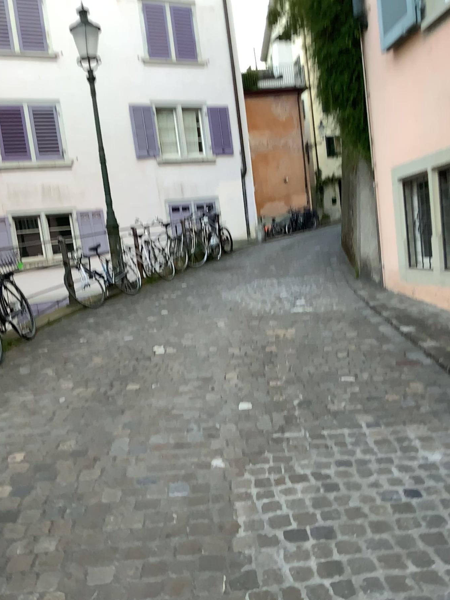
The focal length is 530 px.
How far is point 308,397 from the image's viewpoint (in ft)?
11.1

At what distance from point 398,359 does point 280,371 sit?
0.86m

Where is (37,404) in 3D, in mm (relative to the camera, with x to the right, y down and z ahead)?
(-1256, 703, 3573)

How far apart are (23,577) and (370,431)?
5.82 ft

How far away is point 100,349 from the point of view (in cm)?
487

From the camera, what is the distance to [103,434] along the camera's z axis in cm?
304

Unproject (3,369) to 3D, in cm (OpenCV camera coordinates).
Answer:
(-185, 58, 444)

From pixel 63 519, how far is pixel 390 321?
350 centimetres

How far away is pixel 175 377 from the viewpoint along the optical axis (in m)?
3.99

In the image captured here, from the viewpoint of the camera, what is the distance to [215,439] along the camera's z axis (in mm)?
2898

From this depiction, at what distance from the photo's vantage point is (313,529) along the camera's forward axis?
2069mm

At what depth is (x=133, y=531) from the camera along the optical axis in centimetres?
214

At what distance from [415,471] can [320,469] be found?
42 cm

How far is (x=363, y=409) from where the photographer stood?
3113mm

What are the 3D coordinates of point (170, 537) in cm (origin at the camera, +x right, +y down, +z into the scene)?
(-21, 93, 210)

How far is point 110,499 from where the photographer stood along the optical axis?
2.37 metres

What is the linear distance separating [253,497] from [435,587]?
2.66 ft

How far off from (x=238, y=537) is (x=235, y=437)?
860 mm
